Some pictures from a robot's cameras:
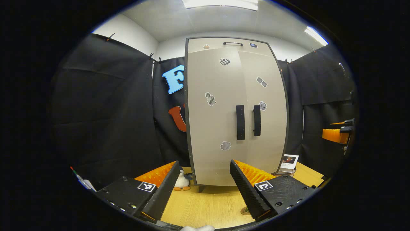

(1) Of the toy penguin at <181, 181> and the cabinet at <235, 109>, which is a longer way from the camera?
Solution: the toy penguin
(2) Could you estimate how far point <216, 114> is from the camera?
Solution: approx. 43.4 centimetres
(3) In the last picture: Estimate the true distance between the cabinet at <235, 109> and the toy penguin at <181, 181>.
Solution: approx. 66.8 centimetres
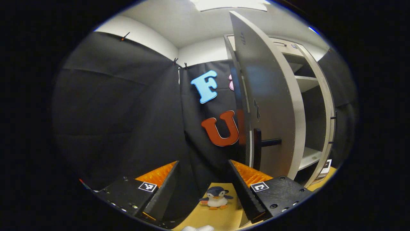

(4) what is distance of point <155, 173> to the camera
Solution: approx. 9.4 centimetres
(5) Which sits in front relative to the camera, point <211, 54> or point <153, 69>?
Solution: point <153, 69>
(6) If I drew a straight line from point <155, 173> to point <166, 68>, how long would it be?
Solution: approx. 91.7 centimetres
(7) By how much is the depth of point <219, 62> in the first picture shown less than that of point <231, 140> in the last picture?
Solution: 45.8 centimetres
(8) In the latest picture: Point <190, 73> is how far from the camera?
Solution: approx. 99.2 centimetres
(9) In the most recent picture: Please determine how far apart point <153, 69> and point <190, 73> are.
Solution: approx. 44.0 centimetres
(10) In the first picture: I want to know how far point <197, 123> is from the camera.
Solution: approx. 44.1 centimetres
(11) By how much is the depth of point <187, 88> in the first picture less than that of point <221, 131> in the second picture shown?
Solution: 47.4 centimetres
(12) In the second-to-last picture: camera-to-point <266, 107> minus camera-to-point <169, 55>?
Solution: approx. -85.2 centimetres
